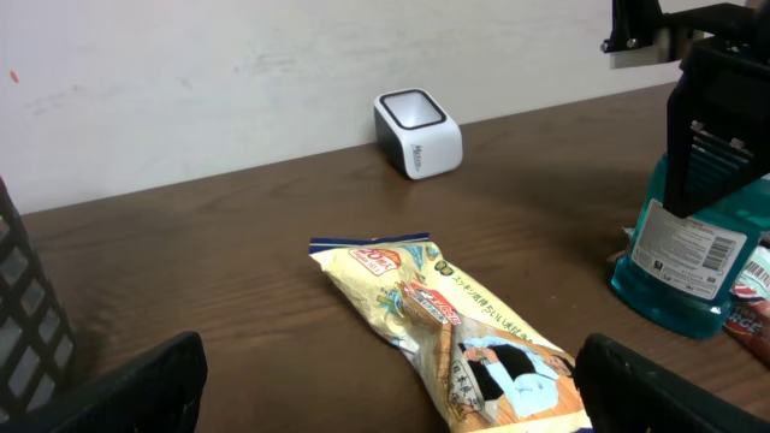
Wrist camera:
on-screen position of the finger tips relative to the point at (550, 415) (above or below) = above
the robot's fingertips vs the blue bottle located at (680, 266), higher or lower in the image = lower
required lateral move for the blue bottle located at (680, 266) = right
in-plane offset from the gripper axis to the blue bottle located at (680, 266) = 8 inches right, then 3 inches down
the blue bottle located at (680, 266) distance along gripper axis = 6 inches
